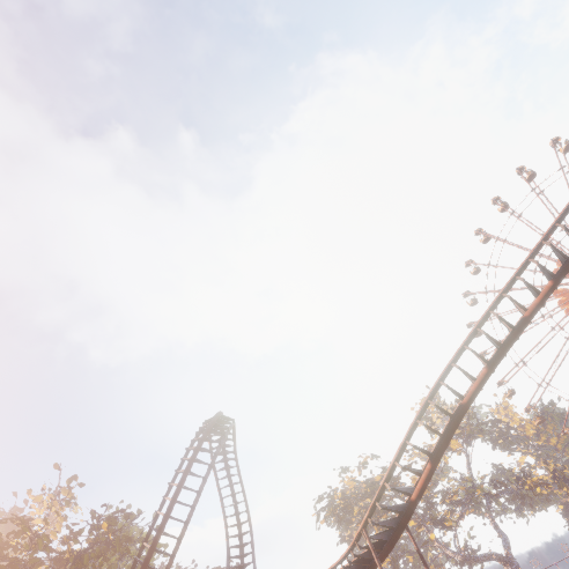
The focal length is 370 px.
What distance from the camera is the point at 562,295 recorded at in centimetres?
4901

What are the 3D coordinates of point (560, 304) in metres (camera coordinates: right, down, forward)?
(38.41, 3.02, 49.01)

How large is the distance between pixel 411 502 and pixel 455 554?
155 ft

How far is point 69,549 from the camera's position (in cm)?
2362

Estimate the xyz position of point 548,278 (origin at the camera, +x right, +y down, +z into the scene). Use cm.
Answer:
(1131, -20, 1518)

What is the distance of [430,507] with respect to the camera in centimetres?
5183

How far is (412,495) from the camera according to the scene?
14.2m

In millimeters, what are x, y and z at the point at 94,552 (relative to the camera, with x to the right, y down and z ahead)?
(-12886, 18428, 24630)

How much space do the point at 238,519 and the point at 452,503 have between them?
3518cm

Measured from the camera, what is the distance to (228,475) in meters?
33.9

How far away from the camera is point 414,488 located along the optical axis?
14700 millimetres

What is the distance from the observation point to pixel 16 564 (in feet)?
70.9

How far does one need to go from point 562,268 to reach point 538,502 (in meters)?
73.0

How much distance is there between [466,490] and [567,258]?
49067 millimetres

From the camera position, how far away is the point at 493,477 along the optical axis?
70.4 m

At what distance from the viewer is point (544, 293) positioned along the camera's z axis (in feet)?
48.4
